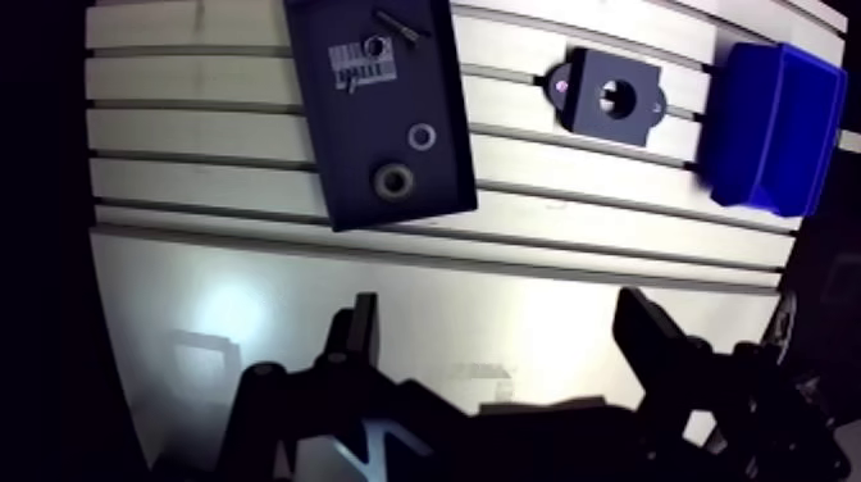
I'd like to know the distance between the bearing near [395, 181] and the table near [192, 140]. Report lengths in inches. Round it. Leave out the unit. 7
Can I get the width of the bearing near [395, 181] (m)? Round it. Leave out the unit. 0.04
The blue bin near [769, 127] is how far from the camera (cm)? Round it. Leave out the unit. 34
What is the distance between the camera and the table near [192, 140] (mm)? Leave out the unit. 407
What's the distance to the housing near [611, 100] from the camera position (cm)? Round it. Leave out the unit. 40
